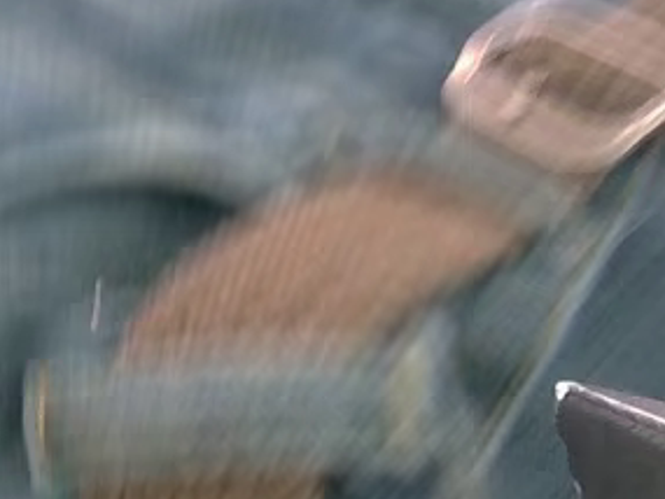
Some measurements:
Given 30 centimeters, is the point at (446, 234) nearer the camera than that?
yep

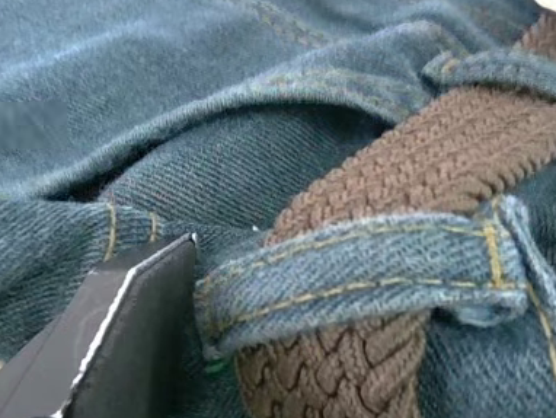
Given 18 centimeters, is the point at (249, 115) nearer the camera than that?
yep

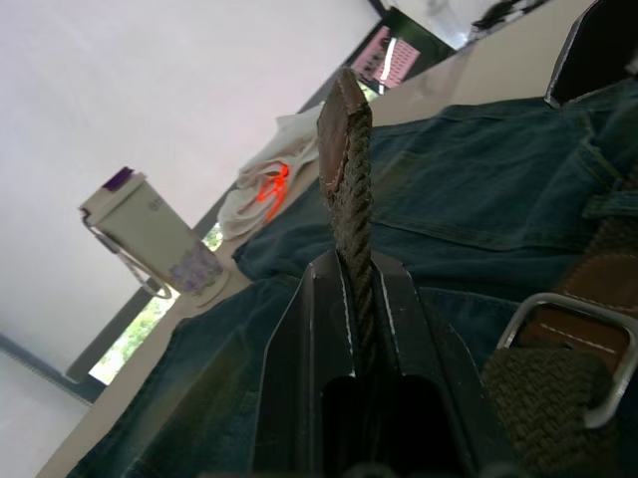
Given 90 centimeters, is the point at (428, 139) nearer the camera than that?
yep

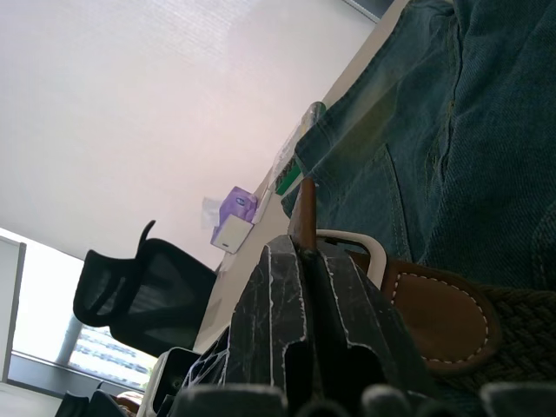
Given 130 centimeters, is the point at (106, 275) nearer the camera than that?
yep

